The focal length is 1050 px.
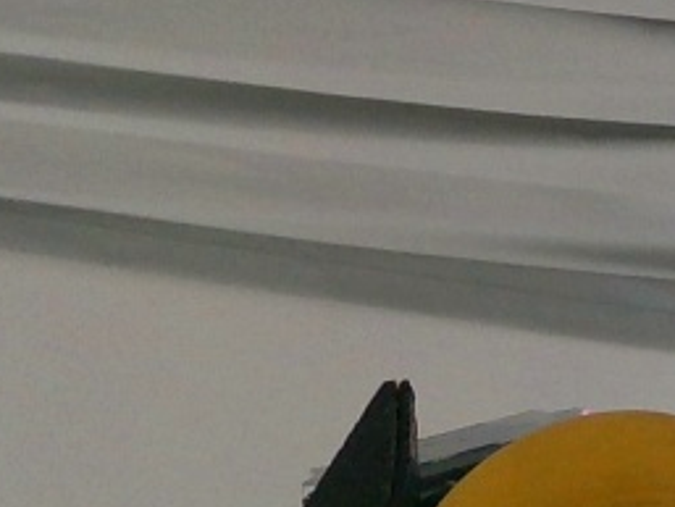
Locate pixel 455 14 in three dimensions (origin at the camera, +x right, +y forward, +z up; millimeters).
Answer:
(66, 571, 133)

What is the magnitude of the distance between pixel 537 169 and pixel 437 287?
0.662ft

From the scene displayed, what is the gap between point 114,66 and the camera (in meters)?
0.663

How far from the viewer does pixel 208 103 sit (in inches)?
27.78

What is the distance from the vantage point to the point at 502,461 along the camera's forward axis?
0.261 ft

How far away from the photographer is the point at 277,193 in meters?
0.841

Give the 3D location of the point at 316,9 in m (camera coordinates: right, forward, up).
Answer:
(-0.011, 0.579, 0.136)

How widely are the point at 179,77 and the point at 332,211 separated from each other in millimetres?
229

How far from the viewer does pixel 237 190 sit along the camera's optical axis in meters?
0.842

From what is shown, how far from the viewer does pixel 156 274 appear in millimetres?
951

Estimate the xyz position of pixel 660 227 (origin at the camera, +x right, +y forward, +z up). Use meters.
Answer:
(0.268, 0.845, 0.021)

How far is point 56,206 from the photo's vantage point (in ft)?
3.125

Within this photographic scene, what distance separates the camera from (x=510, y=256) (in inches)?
36.32

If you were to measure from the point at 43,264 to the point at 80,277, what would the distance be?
0.035 meters

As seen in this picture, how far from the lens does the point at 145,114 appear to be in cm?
73.1

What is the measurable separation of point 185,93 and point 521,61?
225mm
